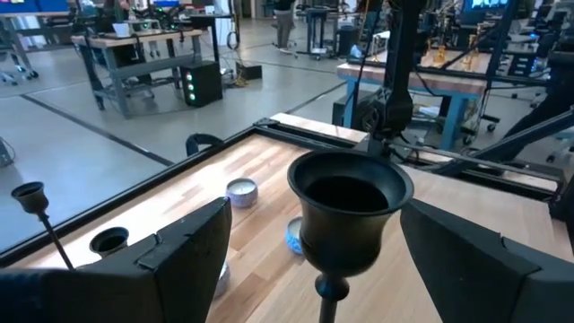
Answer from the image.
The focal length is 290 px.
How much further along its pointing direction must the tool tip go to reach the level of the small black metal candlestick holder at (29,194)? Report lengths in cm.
20.5 centimetres

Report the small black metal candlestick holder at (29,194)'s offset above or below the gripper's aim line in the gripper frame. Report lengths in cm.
9.2 centimetres down

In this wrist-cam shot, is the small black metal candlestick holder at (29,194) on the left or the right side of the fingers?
Left

